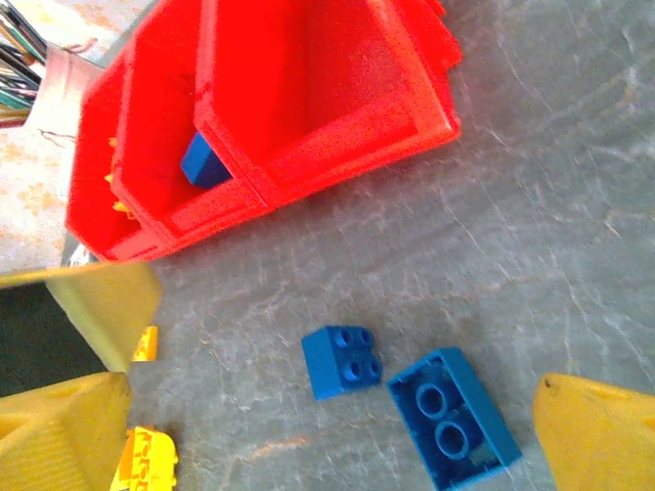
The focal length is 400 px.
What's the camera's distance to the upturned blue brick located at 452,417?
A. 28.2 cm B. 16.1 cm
B. 16.1 cm
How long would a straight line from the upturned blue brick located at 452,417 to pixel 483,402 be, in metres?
0.014 m
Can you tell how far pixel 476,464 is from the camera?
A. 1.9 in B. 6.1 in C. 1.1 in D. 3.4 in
B. 6.1 in
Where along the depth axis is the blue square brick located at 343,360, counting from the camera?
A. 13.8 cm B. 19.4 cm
B. 19.4 cm
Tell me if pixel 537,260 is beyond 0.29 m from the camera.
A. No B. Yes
A. No
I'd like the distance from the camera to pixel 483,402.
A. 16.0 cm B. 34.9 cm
A. 16.0 cm
